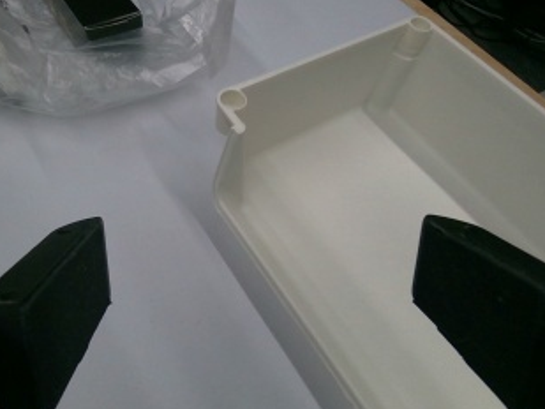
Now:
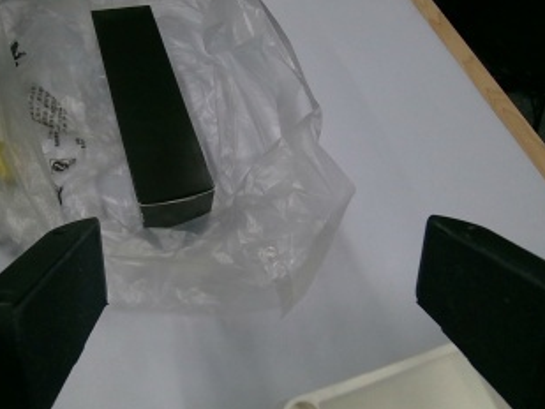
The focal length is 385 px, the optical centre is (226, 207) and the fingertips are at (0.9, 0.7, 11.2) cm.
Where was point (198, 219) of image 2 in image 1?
[133, 31]
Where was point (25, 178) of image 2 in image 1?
out of view
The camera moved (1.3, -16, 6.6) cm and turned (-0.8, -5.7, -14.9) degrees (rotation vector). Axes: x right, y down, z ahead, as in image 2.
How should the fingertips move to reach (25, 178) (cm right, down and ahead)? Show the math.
In image 1: out of view, so can't triangulate
Depth by eye ≈ 22.2 cm
Right of the camera = (x - centre x) × depth / focal length = (25 - 226) × 22.2 / 385 = -11.6 cm
Down from the camera = (y - centre y) × depth / focal length = (178 - 207) × 22.2 / 385 = -1.7 cm
From the fingertips = (right, down, depth) - fingertips = (-11.6, -1.7, 22.2) - (0.9, 0.7, 11.2) = (-12.5, -2.4, 11.0) cm
Between the fingers? no
